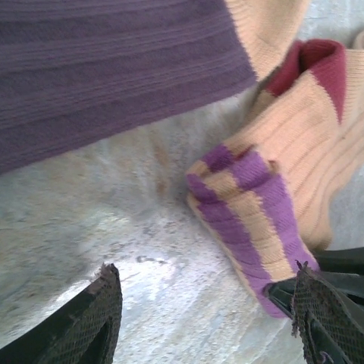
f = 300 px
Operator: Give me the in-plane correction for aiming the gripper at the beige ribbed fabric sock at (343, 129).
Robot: Right: 0.080m; up: 0.021m
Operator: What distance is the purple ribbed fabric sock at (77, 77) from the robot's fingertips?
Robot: 0.075m
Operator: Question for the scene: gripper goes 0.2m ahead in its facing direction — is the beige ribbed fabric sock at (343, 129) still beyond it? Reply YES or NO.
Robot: NO
